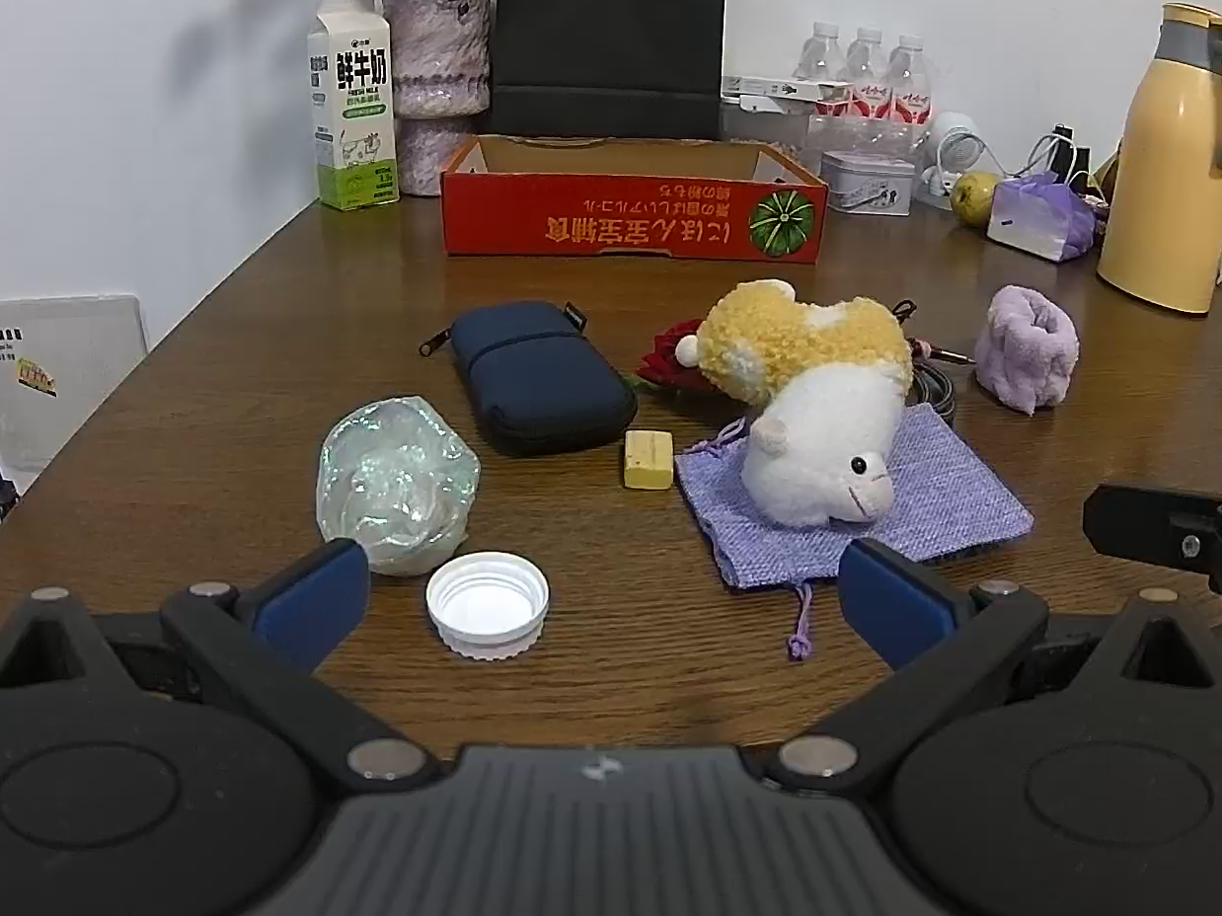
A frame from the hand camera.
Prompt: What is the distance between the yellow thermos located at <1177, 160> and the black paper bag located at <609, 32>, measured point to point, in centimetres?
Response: approximately 61.7 centimetres

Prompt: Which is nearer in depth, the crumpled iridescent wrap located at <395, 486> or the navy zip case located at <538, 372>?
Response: the crumpled iridescent wrap

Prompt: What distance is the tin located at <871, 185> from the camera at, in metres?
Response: approximately 0.819 metres

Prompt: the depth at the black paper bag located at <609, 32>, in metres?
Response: approximately 0.756 metres

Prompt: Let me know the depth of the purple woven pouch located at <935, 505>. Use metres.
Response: approximately 0.291 metres

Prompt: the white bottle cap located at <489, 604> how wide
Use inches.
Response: approximately 1.6 inches

